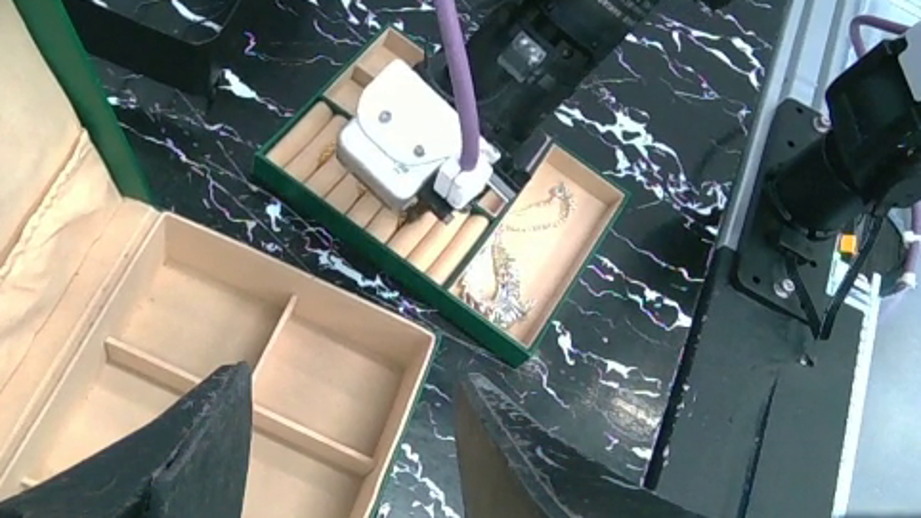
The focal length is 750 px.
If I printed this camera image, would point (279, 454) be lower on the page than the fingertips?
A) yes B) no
A
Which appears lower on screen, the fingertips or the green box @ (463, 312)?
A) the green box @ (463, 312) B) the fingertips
B
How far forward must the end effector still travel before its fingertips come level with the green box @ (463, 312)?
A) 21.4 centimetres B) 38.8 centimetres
A
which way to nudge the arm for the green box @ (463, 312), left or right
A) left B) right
B
